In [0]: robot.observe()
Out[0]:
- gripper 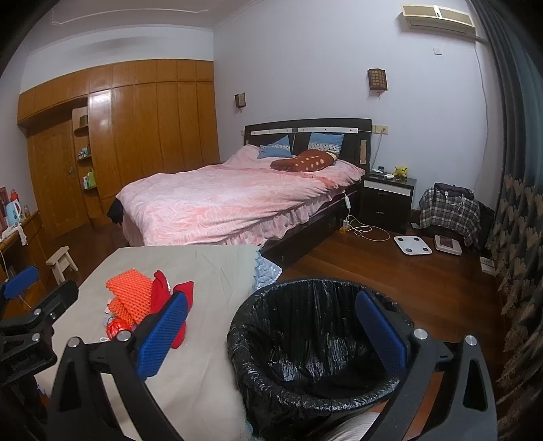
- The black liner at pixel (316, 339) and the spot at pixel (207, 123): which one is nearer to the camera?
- the black liner at pixel (316, 339)
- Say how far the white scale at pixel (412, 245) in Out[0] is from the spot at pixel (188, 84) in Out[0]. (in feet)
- approximately 13.3 ft
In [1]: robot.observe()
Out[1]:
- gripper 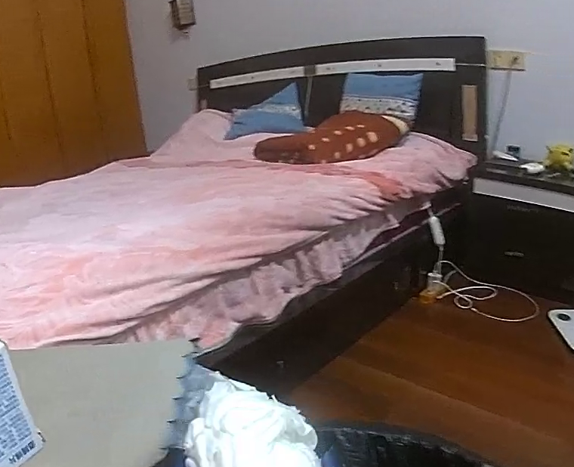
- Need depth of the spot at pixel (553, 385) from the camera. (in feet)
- approximately 3.8 ft
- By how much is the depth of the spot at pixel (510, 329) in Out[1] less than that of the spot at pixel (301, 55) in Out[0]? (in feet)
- 1.6 ft
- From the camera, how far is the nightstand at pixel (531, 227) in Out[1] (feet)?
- approximately 5.3 ft
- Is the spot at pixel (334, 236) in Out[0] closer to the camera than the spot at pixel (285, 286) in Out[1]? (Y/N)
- N
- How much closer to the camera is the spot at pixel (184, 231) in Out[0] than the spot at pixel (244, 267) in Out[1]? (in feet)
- 0.7 ft
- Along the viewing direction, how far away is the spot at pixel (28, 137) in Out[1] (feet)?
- approximately 10.1 ft
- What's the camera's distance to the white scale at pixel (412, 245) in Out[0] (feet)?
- approximately 4.8 ft
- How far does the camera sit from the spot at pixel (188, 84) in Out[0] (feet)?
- approximately 9.2 ft
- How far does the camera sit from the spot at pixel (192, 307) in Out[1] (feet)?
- approximately 3.2 ft
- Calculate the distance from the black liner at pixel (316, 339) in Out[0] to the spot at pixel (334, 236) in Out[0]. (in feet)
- approximately 4.5 ft
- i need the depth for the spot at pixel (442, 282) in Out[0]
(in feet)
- approximately 3.4 ft
